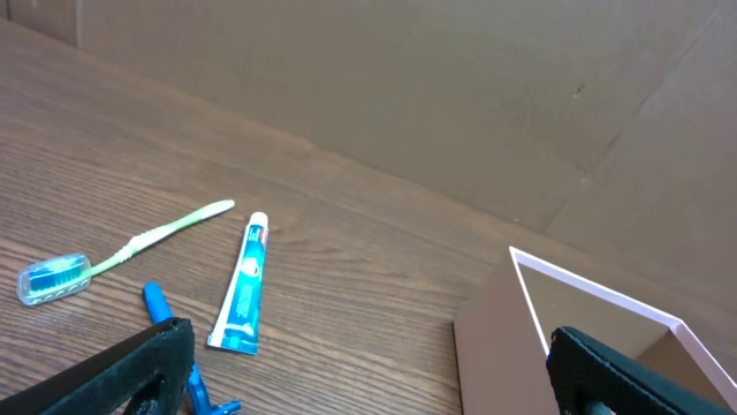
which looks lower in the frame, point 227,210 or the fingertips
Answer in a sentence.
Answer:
The fingertips are lower in the frame.
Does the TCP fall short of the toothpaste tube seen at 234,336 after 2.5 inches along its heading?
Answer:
yes
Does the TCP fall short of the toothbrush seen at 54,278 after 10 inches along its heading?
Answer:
no
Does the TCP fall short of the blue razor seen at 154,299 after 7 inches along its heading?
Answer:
no
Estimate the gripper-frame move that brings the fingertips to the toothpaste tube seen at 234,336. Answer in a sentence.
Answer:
The fingertips will meet the toothpaste tube seen at 234,336 after a gripper-frame move of 9.3 centimetres to the left, 12.1 centimetres down and 12.2 centimetres forward.
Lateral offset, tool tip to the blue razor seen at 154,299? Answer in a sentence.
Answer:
The lateral move that lines the hand up with the blue razor seen at 154,299 is 14.6 centimetres to the left.
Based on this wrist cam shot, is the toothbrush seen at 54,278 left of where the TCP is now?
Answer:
yes
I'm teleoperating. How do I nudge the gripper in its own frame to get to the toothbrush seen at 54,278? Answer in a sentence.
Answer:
Measured from the fingertips in the tool frame, the toothbrush seen at 54,278 lies 19.8 centimetres to the left, 7.0 centimetres down and 11.9 centimetres forward.
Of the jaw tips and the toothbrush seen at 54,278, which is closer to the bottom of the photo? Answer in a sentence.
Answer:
The jaw tips are closer to the bottom edge than the toothbrush seen at 54,278.
